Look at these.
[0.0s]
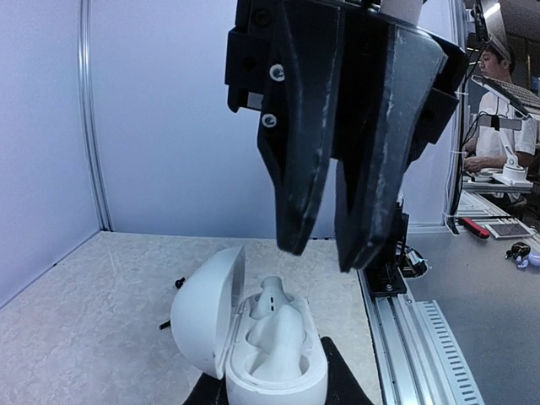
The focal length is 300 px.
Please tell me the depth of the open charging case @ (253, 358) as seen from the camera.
The depth is 7 cm.

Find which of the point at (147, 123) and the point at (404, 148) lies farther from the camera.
The point at (147, 123).

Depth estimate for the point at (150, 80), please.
Its depth is about 71 cm.

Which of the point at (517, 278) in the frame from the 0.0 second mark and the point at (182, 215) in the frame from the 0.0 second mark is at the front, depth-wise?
The nearer one is the point at (517, 278) in the frame from the 0.0 second mark.

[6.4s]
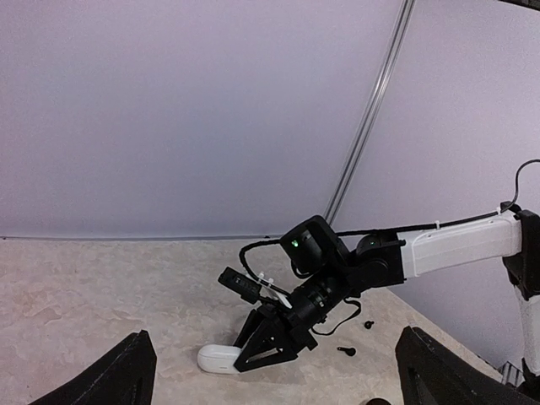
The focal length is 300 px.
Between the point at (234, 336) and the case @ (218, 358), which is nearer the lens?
The case @ (218, 358) is nearer the lens.

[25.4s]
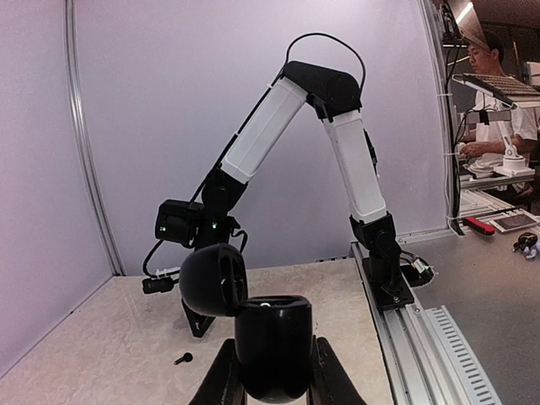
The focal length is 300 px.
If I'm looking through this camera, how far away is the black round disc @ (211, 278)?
The depth is 8 cm.

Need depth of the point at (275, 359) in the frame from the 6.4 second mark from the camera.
It's about 34 cm away.

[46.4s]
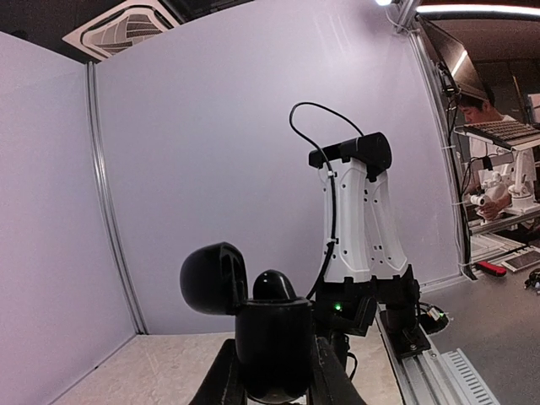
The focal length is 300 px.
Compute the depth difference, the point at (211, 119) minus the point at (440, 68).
About 26 cm further away.

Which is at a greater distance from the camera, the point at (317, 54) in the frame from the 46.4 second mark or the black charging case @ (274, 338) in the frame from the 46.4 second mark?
My answer is the point at (317, 54) in the frame from the 46.4 second mark.

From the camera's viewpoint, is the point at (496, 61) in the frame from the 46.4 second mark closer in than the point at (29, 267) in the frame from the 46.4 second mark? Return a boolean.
false

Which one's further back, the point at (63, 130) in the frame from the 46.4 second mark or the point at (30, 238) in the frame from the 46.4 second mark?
Looks like the point at (63, 130) in the frame from the 46.4 second mark.

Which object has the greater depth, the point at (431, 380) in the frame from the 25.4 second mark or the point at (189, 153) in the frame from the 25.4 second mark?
The point at (189, 153) in the frame from the 25.4 second mark is the more distant one.

